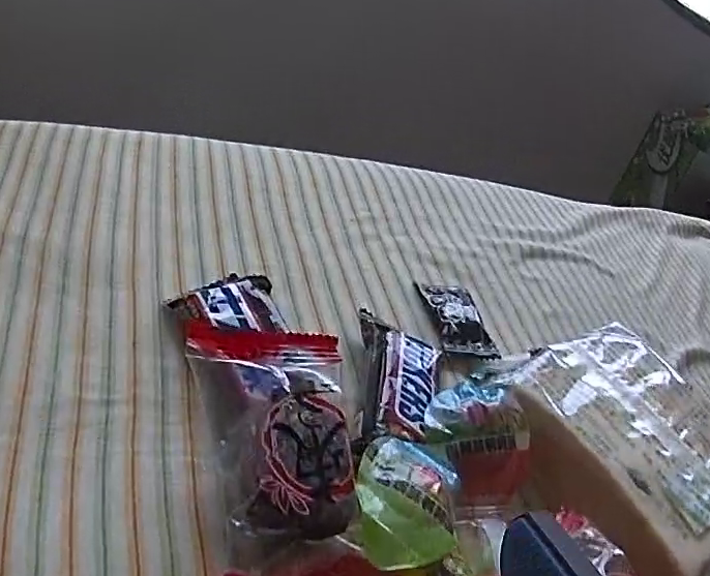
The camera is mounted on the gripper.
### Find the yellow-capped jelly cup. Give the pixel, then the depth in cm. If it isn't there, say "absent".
absent

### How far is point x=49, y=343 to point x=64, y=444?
Around 4.2 centimetres.

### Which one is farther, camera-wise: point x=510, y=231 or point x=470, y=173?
Point x=470, y=173.

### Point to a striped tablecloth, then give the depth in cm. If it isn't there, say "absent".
x=61, y=285, 22.2 centimetres

